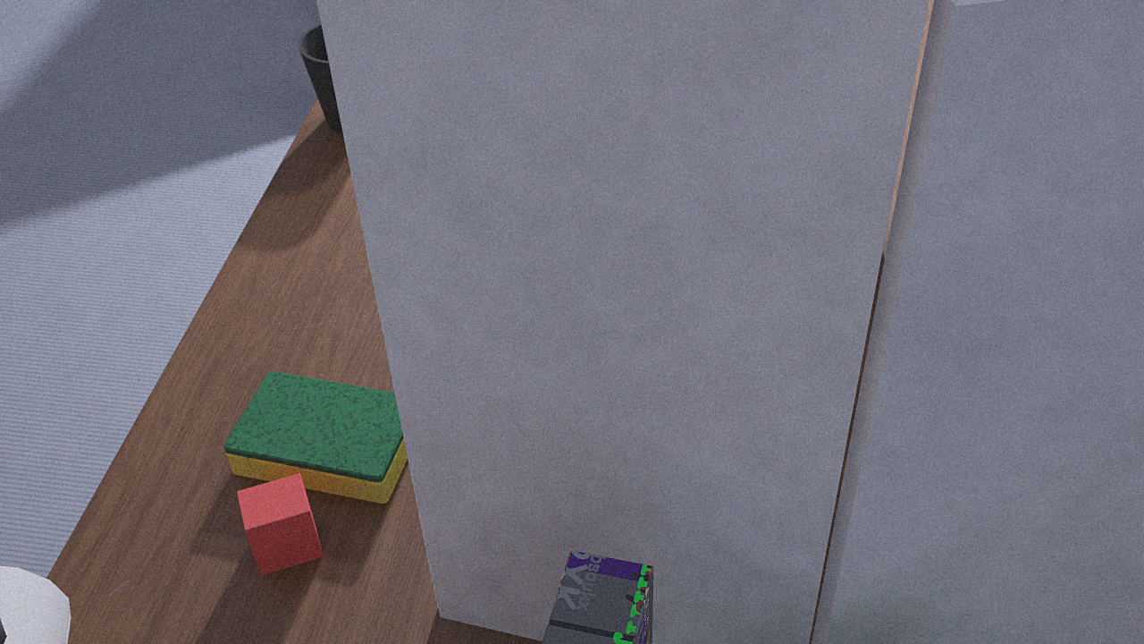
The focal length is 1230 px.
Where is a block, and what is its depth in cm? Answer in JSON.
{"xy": [279, 524], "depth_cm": 70.1}
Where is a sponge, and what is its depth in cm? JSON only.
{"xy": [321, 436], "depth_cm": 76.6}
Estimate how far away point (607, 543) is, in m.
0.60
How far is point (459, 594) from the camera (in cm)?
67.8
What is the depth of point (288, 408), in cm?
78.4
